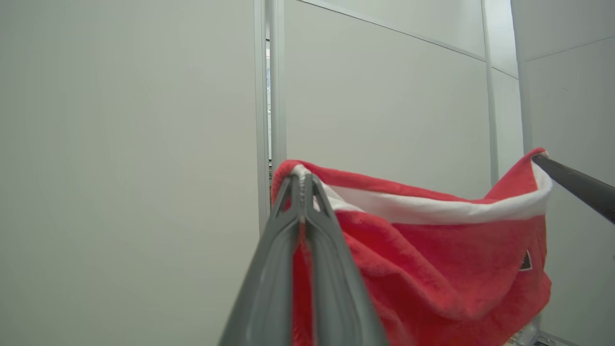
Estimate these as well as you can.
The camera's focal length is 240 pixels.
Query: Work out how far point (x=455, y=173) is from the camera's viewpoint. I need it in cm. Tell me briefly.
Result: 88.7 centimetres from the camera.
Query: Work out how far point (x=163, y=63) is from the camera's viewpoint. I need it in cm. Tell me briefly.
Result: 47.6 centimetres from the camera.
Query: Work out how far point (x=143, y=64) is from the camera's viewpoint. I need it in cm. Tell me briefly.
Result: 46.0 centimetres from the camera.
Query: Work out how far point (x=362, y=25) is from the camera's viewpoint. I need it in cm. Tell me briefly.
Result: 71.1 centimetres from the camera.
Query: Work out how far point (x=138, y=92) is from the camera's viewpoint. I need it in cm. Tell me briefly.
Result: 45.5 centimetres from the camera.
